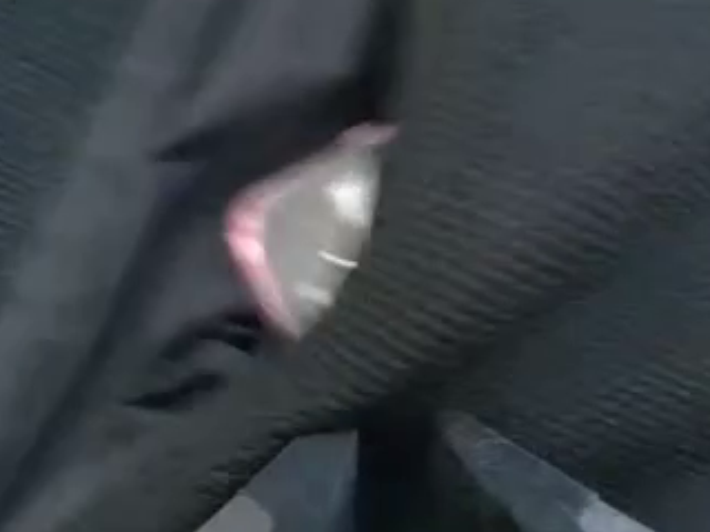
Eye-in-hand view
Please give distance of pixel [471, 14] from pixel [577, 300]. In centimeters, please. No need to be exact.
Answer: 4 cm
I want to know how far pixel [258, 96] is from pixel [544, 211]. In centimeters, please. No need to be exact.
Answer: 5 cm
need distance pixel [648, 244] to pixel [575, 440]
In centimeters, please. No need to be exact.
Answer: 3 cm
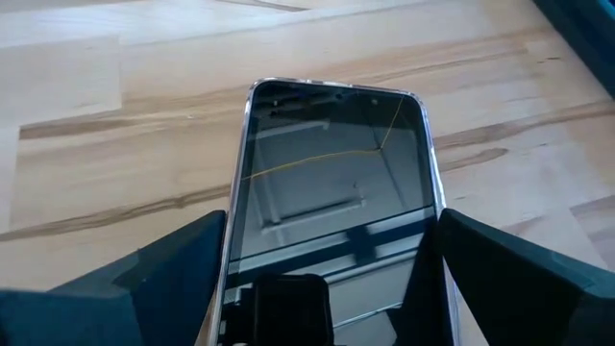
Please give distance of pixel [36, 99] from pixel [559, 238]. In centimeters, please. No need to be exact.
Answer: 22 cm
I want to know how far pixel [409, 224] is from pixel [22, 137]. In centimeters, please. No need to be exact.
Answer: 15 cm
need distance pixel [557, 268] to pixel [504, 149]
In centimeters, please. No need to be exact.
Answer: 8 cm
